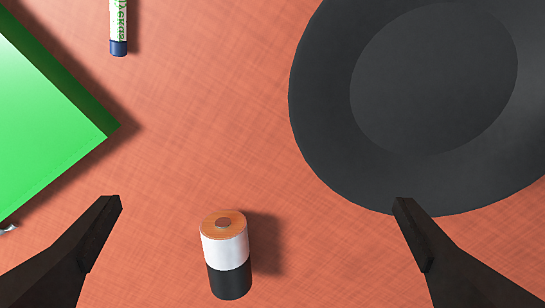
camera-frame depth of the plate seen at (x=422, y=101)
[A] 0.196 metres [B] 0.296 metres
[A]

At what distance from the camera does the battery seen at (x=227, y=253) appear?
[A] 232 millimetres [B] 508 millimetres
[A]

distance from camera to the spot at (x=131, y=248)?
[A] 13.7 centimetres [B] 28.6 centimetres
[B]

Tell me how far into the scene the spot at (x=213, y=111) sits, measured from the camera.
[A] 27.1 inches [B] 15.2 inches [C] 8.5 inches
[C]

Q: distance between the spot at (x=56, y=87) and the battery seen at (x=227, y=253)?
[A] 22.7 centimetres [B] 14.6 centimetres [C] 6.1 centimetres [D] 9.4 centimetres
[B]

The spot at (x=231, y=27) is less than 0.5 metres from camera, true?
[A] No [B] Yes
[B]

